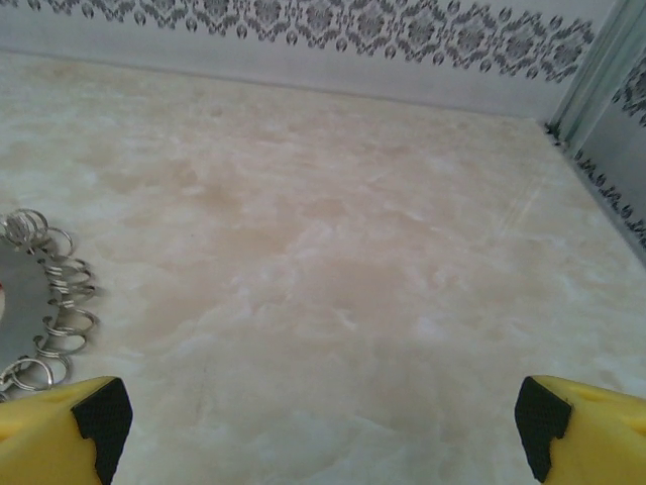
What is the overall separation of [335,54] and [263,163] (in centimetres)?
21.6

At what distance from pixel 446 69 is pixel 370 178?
23.6cm

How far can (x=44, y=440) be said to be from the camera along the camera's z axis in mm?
67

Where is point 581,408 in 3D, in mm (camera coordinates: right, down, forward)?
(48, 30, 72)

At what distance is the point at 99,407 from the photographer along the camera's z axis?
0.082m

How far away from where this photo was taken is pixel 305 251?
10.94 inches

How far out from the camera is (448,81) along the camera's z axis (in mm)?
495

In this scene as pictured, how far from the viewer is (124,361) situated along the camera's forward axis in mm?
205

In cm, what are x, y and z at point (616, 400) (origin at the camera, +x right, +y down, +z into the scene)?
(5.6, 2.9, 7.5)

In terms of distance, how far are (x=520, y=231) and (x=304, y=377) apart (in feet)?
0.721

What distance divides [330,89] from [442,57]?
0.463 ft

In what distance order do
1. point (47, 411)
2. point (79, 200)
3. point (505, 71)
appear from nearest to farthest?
point (47, 411)
point (79, 200)
point (505, 71)

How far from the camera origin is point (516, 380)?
0.224 metres

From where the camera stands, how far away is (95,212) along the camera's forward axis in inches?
11.03

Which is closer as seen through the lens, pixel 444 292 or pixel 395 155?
pixel 444 292

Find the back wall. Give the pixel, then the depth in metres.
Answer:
(304, 40), 0.471 metres

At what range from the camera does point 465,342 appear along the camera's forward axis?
0.239 m

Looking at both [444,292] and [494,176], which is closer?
[444,292]
